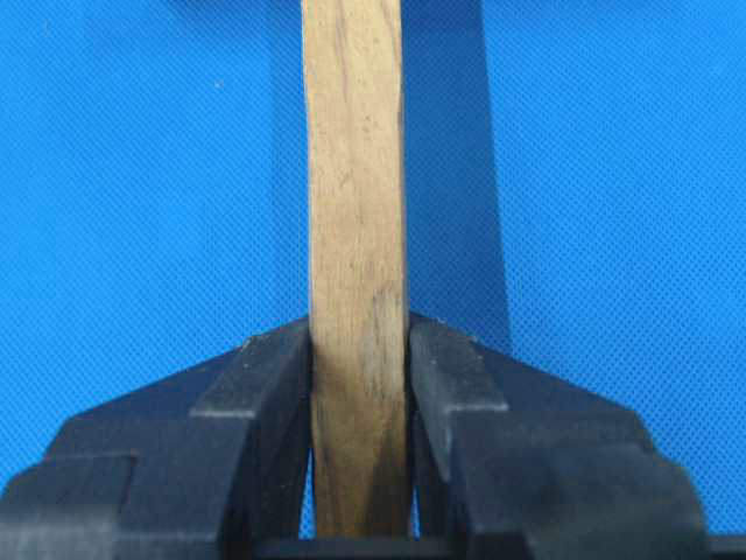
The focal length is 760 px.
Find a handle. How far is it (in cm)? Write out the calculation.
Location: (356, 210)
Edges: (309, 269), (405, 267)
Size in pixels = √((405 - 309)² + (269 - 267)²) = 96 px
Physical size ≈ 1.7 cm
Depth = focal length × physical size / size in pixels = 760 × 1.7 / 96 = 13.5 cm
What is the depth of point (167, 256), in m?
0.178
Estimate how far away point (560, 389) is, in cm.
9.5
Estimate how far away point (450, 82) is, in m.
0.185
